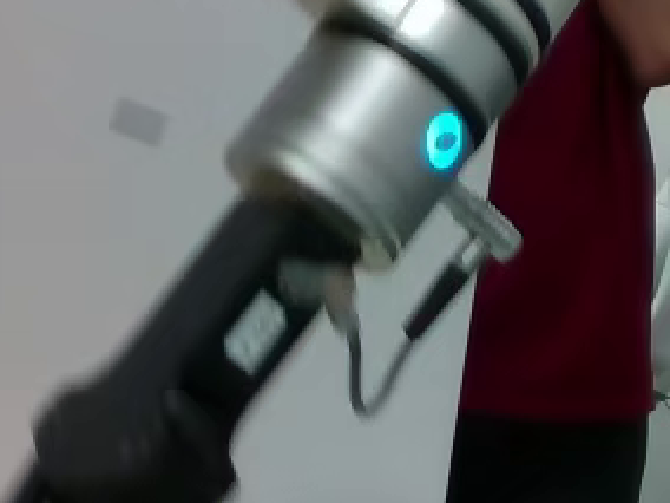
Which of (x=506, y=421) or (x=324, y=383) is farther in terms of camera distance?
(x=506, y=421)

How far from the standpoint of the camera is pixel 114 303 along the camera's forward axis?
2.739 feet

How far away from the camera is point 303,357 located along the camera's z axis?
0.83 meters

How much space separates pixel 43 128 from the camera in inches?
32.77

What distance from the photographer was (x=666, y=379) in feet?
6.24

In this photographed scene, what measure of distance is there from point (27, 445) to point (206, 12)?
27.0 centimetres

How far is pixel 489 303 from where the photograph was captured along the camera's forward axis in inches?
42.06

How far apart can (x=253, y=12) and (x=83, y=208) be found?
0.15 meters

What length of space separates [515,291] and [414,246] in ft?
0.86

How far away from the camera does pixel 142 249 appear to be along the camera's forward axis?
832 millimetres

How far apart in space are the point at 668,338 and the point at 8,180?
1.23 m

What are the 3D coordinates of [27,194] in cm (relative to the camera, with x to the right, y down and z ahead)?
(-17.6, -3.2, 83.5)

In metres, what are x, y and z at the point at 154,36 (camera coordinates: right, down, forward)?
(-0.102, -0.122, 0.825)

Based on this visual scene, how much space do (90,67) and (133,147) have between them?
51 millimetres

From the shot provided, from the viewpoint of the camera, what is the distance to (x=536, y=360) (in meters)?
1.07

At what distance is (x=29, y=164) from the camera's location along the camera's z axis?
2.736 ft

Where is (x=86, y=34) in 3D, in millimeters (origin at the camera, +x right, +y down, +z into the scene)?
(-141, -123, 828)

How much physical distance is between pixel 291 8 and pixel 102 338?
21.9 cm

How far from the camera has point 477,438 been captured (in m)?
1.09

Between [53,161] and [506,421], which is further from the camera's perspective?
[506,421]
